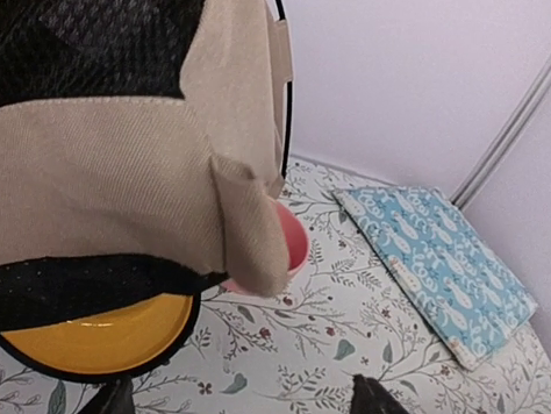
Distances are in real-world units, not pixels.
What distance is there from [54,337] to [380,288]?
386mm

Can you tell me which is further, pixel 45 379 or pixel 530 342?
pixel 530 342

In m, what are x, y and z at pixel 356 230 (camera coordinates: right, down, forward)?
(0.118, 0.035, 0.570)

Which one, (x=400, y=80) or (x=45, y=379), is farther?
(x=400, y=80)

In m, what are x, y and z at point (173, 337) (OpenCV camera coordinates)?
(-0.084, 0.111, 0.315)

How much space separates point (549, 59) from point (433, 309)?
0.596 meters

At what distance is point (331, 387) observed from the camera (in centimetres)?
34.9

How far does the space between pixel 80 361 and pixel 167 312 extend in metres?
0.084

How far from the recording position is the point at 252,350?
345mm

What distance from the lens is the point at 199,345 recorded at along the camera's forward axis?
12.79 inches

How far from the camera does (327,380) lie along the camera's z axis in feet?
1.157

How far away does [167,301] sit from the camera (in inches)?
12.20

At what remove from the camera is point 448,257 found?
2.017ft

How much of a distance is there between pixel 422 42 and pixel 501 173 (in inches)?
14.75

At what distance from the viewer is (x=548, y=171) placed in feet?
2.214

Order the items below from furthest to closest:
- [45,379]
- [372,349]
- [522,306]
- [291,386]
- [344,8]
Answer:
1. [522,306]
2. [344,8]
3. [372,349]
4. [291,386]
5. [45,379]

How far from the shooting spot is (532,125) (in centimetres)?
71.8

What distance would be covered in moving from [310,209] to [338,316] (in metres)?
0.179

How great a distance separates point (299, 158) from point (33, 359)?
0.510 metres

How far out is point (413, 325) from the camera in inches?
18.37

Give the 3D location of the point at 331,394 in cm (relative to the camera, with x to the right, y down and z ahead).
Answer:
(5.5, 17.6, 34.2)

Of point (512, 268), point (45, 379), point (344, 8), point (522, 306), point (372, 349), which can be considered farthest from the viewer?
point (512, 268)

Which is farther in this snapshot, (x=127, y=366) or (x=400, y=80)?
(x=400, y=80)
